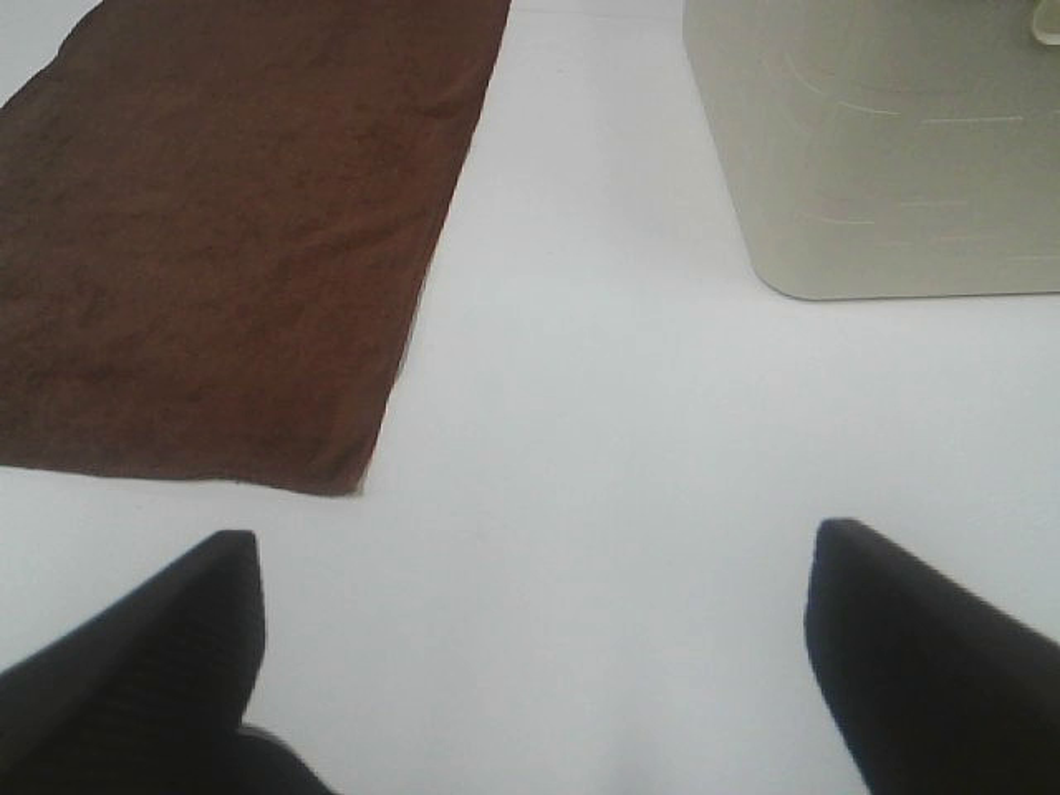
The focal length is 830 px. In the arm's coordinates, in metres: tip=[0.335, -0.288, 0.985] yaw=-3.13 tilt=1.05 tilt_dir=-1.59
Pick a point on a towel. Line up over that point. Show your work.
Towel: at (231, 231)
Where the gripper would land: below the image
Gap right in the image ≈ -0.162 m
Gap up in the image ≈ 0.338 m
Image right, in the arm's axes = (cos(yaw), sin(yaw)) = (cos(-3.13), sin(-3.13)) = (-1.000, -0.012)
Image up, in the arm's axes = (-sin(yaw), cos(yaw)) = (0.012, -1.000)
Move = gap right × image right + gap up × image up = -0.162 × (-1.000, -0.012) + 0.338 × (0.012, -1.000) = (0.166, -0.336) m
New position = tip + move = (0.335, -0.288) + (0.166, -0.336) = (0.501, -0.624) m
Distance to move = √(0.166² + (-0.336)²) = 0.375 m
Lined up already (within 0.02 m)? 0.375 ≥ 0.02, so no
